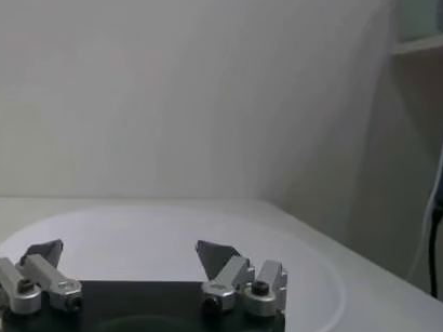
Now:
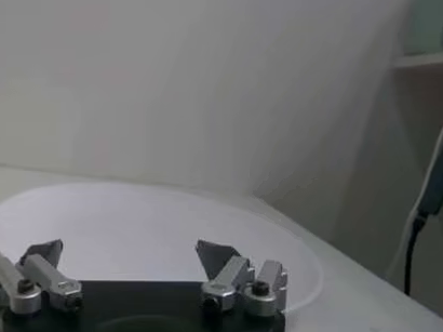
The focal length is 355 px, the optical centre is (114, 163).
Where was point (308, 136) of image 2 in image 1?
[312, 135]
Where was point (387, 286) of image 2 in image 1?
[413, 291]
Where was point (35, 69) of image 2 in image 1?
[28, 97]
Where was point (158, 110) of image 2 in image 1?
[156, 125]
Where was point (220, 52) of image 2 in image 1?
[213, 60]
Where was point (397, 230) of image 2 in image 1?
[415, 221]
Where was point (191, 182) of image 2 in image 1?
[197, 193]
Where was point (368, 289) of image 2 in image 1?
[394, 297]
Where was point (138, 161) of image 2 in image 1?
[141, 178]
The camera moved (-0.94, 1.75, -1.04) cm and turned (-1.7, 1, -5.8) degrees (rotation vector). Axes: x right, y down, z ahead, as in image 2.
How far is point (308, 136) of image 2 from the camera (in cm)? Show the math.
Match in image 1: (312, 135)
Lens distortion: small
Corrected for the turn = (312, 135) rotated by (1.7, -1, 5.8) degrees = (307, 144)
Shift in y = 144 - 136 = 8 px, too small to triangulate
Depth by eye ≈ 71.3 cm
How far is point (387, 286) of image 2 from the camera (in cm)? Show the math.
Match in image 1: (413, 291)
Lens distortion: small
Corrected for the turn = (413, 291) rotated by (1.7, -1, 5.8) degrees = (386, 306)
Shift in y = 306 - 286 = 20 px
Pixels from centre = 306 - 163 = 143 px
Depth = (focal length × move down - pixels from centre × move ahead) / shift = (355 × 1.75 - 143 × (-1.04)) / 20 = (621.25 - (-148.72)) / 20 = 769.97 / 20 = 38.5 cm
